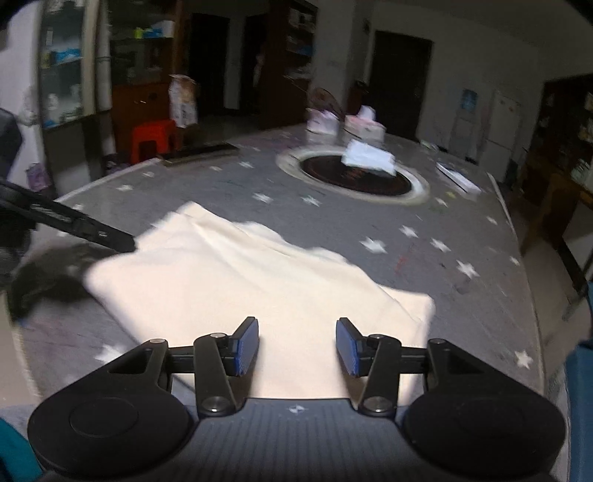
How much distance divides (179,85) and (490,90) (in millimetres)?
4514

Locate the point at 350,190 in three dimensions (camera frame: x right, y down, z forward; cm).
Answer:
(9.1, -11.0, 44.7)

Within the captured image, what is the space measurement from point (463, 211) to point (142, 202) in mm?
542

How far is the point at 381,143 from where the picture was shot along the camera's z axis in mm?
808

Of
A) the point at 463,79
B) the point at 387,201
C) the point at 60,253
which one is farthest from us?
the point at 463,79

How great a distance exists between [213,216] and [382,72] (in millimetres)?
5019

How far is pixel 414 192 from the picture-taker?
0.482 metres

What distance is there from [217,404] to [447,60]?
520.9 centimetres

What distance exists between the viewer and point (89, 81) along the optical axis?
3.386 ft

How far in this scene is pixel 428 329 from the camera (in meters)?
0.212

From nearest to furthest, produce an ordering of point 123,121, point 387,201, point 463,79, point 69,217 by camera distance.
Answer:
point 69,217 → point 387,201 → point 123,121 → point 463,79

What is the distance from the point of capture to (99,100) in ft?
4.269

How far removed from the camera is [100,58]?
3.658 feet

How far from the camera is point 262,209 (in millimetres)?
353

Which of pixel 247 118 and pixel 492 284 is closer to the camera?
pixel 492 284

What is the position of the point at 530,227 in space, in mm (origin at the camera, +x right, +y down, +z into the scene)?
(1838, -227, 1568)

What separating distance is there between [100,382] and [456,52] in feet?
17.281

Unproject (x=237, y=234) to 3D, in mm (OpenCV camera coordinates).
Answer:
(-56, -21, 260)

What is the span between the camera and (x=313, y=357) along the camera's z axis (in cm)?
15.2

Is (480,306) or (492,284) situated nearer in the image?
(480,306)

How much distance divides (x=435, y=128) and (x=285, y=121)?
8.427ft

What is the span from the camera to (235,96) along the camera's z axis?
4.288m

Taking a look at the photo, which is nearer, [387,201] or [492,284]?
[492,284]
